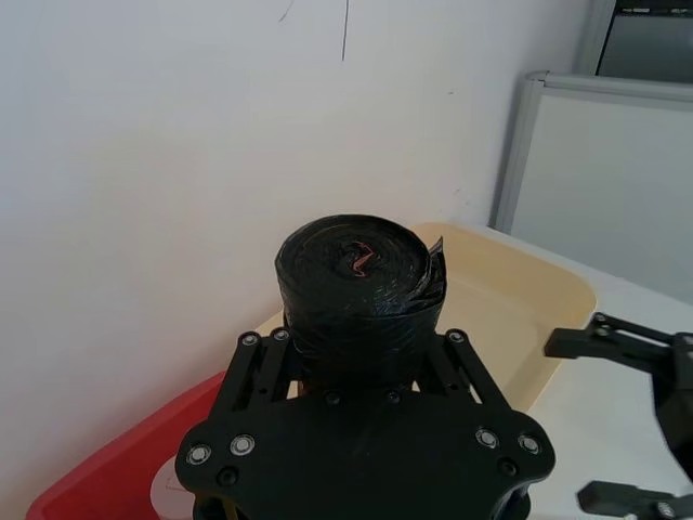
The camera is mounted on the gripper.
Say the depth of the bag at (357, 265).
12.6 cm

distance camera the spot at (566, 211)
80.4 cm

From this vantage point, how far off is the spot at (511, 70)?
71.6 cm

Depth check: which is nearer the camera, the spot at (534, 148) or the spot at (266, 482)?
the spot at (266, 482)

